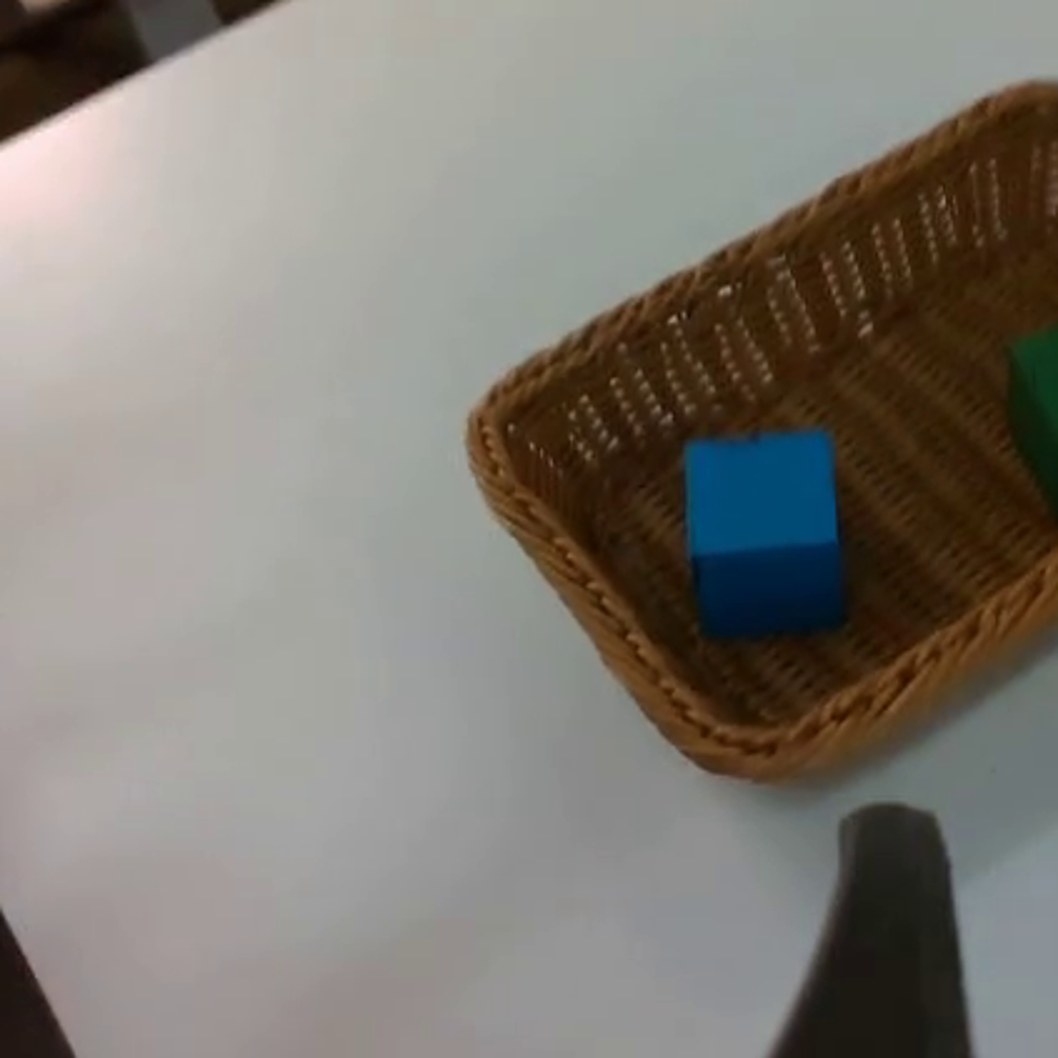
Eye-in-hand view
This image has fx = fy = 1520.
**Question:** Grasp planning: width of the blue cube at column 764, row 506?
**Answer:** 1.9 inches

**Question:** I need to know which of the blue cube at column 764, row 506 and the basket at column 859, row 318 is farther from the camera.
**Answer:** the basket

